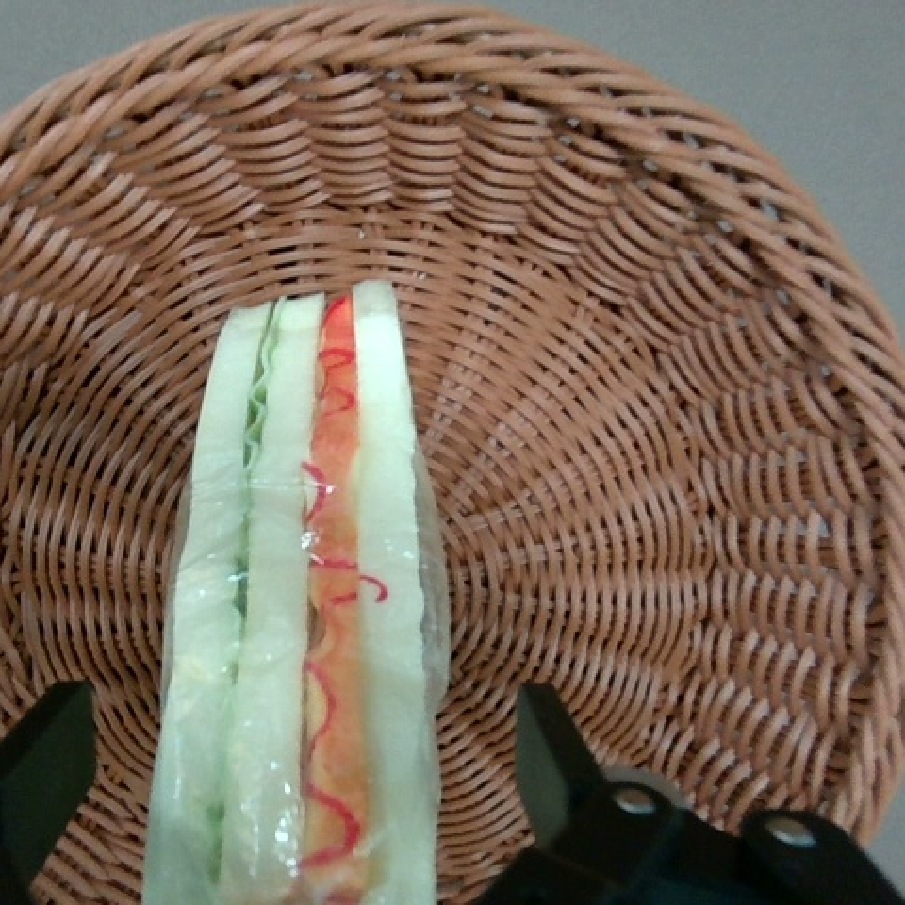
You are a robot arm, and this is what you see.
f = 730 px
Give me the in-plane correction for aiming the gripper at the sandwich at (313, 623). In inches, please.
right by 0.1 inches, up by 1.1 inches

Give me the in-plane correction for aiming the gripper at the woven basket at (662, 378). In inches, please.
right by 3.9 inches, up by 2.7 inches

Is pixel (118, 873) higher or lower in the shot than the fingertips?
lower

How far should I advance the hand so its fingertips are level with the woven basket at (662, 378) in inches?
about 2.5 inches

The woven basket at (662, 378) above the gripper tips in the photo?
yes

